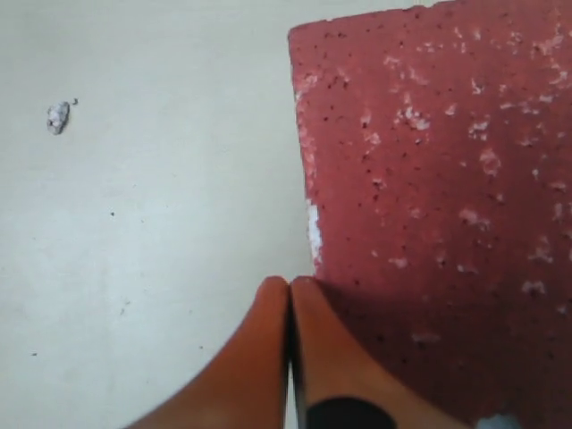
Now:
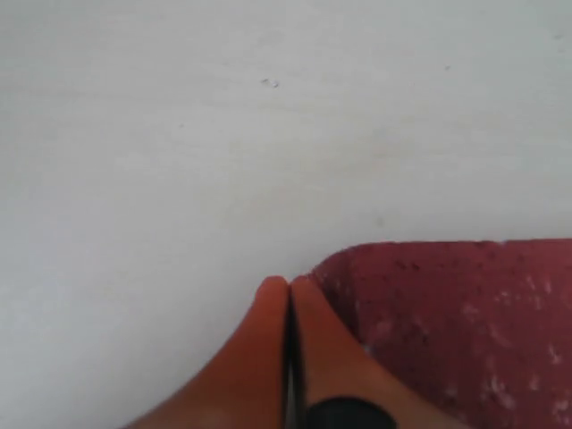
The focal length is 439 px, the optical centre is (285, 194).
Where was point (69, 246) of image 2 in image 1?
[137, 92]
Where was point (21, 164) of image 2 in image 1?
[93, 41]
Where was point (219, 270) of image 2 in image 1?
[241, 97]
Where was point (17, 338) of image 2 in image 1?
[121, 153]
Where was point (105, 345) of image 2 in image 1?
[174, 153]
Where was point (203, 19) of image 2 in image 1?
out of view
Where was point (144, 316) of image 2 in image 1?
[195, 133]
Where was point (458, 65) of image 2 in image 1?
out of view
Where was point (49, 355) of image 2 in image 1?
[142, 161]
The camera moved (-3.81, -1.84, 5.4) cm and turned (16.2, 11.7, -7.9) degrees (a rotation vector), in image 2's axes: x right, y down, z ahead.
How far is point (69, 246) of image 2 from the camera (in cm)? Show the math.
Same point in image 1: (137, 92)
Lens distortion: small
With the camera's turn undone = (137, 92) rotated by (-16.2, -11.7, 7.9) degrees = (43, 188)
Disparity in y = 188 - 246 = -58 px
Pixels from centre = 188 - 194 = -6 px
Depth = (focal length * move down - pixels from centre * move ahead) / disparity = (439 * (-1.84) - (-6) * 5.4) / (-58) = (-807.76 - (-32.4)) / (-58) = -775.36 / (-58) = 13.4 cm
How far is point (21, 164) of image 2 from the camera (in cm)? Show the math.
Same point in image 1: (93, 41)
Lens distortion: small
With the camera's turn undone = (93, 41) rotated by (-16.2, -11.7, 7.9) degrees = (9, 130)
Disparity in y = 130 - 164 = -34 px
Pixels from centre = 130 - 194 = -64 px
Depth = (focal length * move down - pixels from centre * move ahead) / disparity = (439 * (-1.84) - (-64) * 5.4) / (-34) = (-807.76 - (-345.6)) / (-34) = -462.16 / (-34) = 13.6 cm
